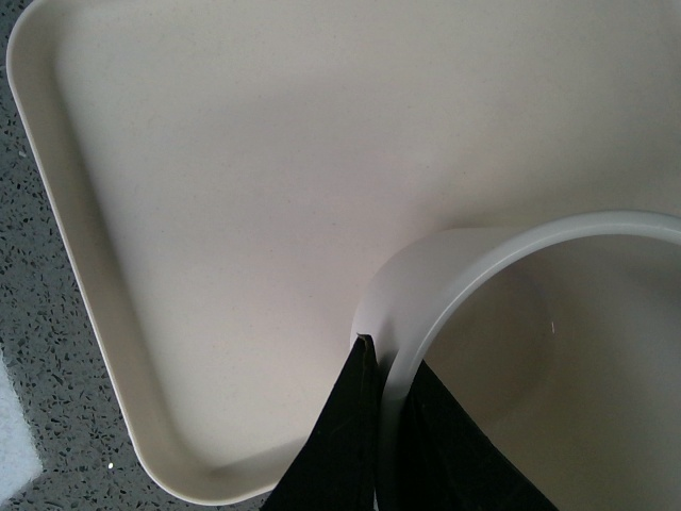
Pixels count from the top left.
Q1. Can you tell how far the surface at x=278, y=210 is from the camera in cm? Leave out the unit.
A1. 18.4

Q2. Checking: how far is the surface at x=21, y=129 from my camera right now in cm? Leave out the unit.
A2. 17.6

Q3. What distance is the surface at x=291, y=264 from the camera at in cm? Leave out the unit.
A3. 18.4

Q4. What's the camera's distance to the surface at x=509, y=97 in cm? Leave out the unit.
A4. 19.4

